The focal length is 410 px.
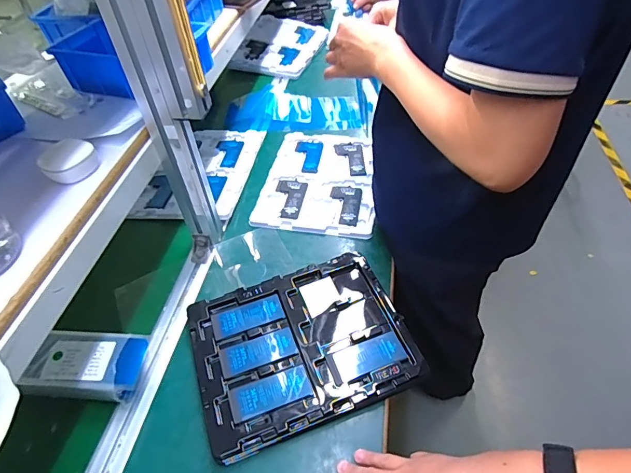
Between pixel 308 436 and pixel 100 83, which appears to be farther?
pixel 100 83

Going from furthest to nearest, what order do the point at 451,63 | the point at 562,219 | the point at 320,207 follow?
the point at 562,219
the point at 320,207
the point at 451,63

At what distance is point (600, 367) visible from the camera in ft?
4.47

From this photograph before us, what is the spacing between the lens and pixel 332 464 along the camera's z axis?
0.47 metres

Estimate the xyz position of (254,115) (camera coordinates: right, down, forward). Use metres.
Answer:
(-0.148, -0.293, 1.005)

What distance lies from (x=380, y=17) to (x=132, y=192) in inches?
17.54

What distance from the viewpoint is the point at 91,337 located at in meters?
0.55

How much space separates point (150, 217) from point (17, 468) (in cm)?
41.9

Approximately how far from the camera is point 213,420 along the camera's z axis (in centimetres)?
49.6

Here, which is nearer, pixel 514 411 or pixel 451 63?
pixel 451 63

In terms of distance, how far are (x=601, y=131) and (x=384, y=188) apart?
84.01 inches

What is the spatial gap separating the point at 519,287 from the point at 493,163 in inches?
53.69

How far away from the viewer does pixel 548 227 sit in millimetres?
1745

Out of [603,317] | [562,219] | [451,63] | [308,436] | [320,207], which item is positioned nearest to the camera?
[451,63]

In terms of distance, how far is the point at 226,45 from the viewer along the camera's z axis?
0.80 m

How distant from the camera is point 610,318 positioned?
57.21 inches

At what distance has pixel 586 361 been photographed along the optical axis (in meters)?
1.38

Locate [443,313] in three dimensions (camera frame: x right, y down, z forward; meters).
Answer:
(0.233, 0.140, 0.744)

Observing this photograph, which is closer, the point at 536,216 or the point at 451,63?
the point at 451,63

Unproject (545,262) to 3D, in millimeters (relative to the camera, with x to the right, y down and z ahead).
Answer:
(915, 104, 1624)

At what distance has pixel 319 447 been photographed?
0.48m

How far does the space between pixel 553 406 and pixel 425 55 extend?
1.26 metres

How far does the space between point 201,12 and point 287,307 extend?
53.9 cm
